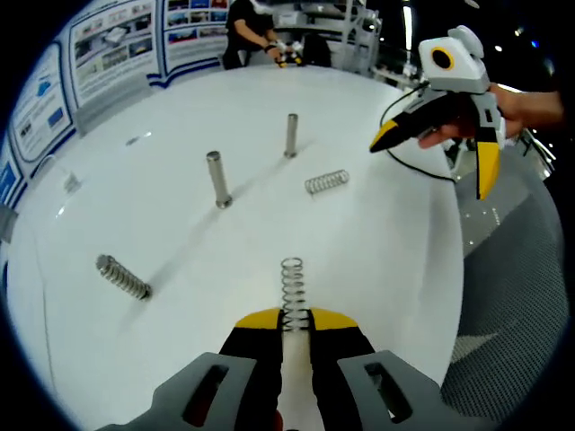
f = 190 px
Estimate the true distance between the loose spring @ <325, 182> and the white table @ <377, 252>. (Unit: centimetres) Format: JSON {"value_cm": 9.2}
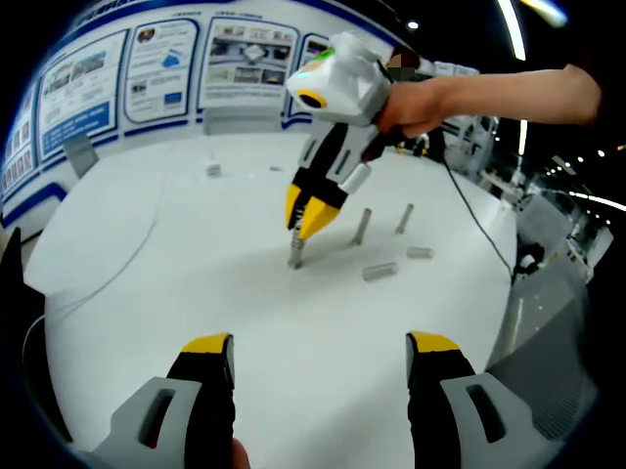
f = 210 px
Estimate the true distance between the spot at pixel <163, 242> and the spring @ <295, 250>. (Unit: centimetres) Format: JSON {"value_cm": 19.7}
